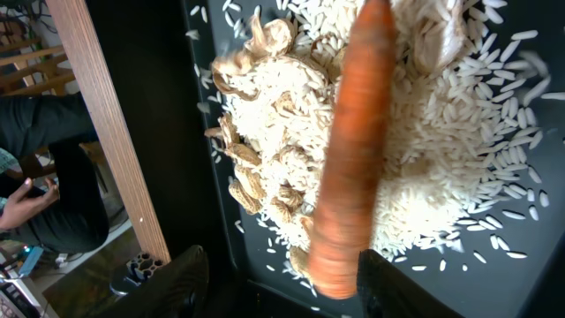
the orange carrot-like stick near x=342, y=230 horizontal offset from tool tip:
24 mm right
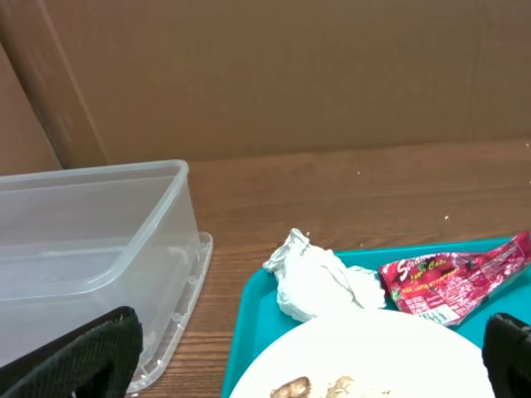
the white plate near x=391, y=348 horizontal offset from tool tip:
55 mm right
